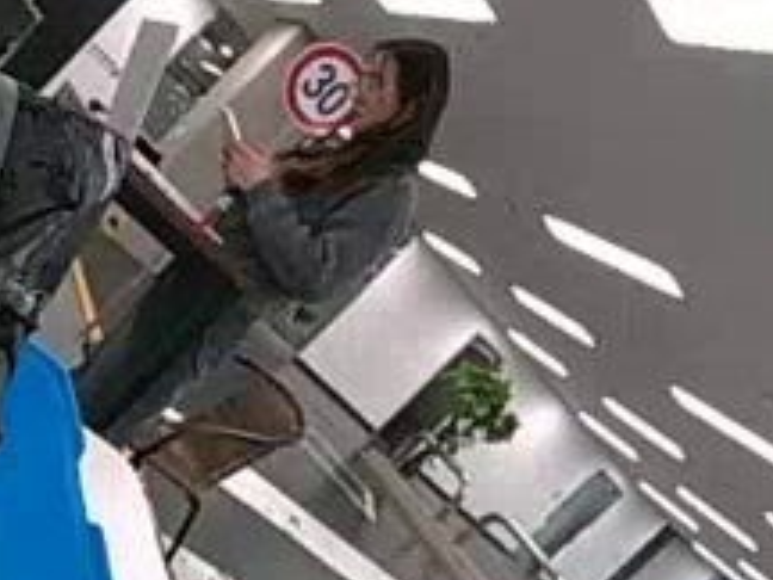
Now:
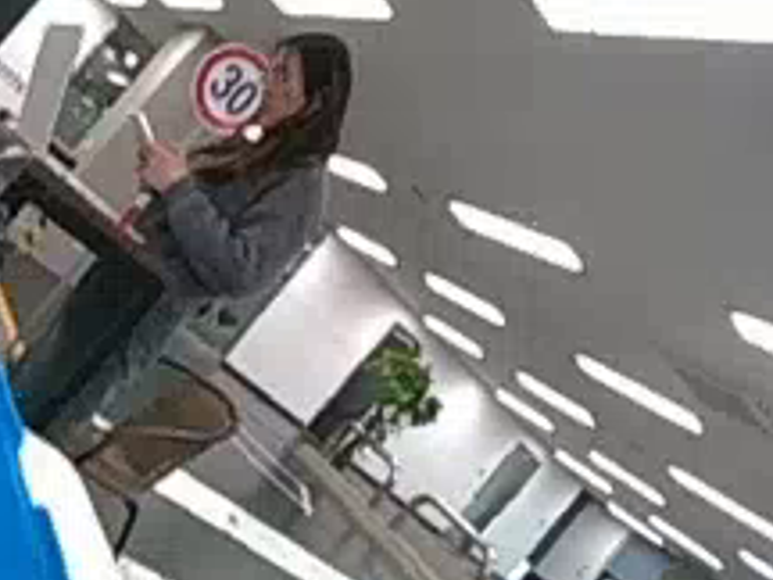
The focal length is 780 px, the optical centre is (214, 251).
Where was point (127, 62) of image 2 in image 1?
[222, 52]
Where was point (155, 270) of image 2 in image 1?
[231, 272]
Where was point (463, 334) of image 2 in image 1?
[548, 352]
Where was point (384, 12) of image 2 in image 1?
[488, 16]
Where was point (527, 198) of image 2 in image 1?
[628, 217]
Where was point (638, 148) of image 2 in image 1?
[756, 173]
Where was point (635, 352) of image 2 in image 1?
[735, 387]
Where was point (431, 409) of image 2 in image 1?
[508, 426]
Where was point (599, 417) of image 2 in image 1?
[691, 451]
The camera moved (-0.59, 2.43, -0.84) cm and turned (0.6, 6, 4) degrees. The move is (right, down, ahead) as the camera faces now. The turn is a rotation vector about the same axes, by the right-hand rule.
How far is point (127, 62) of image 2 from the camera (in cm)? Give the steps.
In image 1: (222, 52)
Lens distortion: small
Corrected for the turn = (222, 52) rotated by (-0.6, -6, -4) degrees = (127, 62)
Shift in x = 127 - 127 = 0 px, too small to triangulate
Depth by eye ≈ 773.7 cm
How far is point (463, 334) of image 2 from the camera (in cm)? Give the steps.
In image 1: (548, 352)
Lens distortion: small
Corrected for the turn = (548, 352) rotated by (-0.6, -6, -4) degrees = (462, 336)
Shift in y = 336 - 334 = 2 px, too small to triangulate
Depth by eye ≈ 773.4 cm
